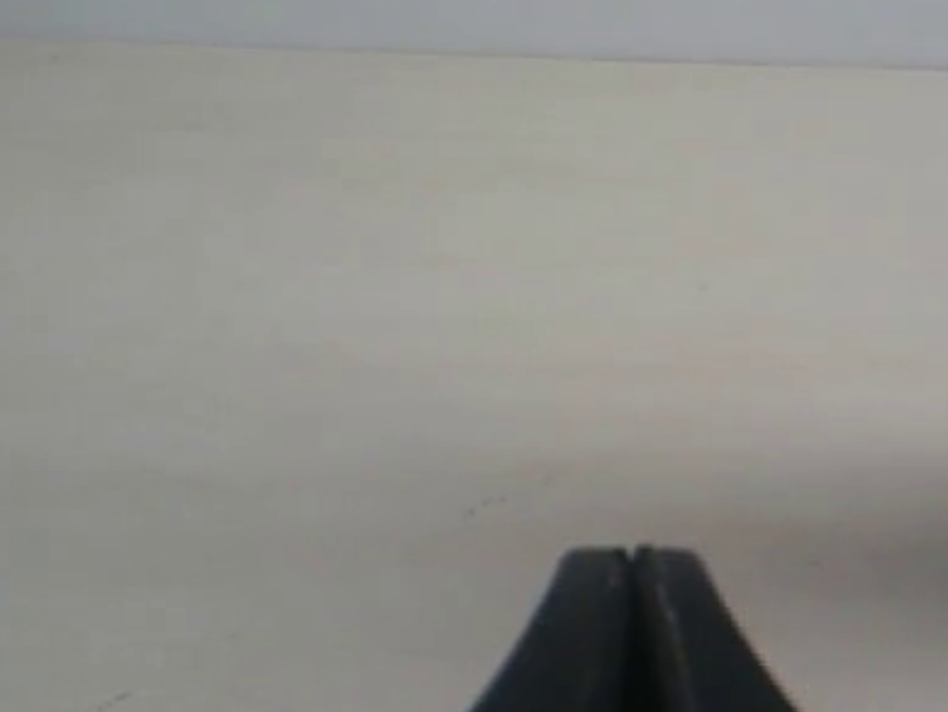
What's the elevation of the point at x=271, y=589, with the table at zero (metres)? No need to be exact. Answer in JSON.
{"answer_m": 0.00}
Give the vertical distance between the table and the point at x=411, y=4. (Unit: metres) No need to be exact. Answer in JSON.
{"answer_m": 0.03}
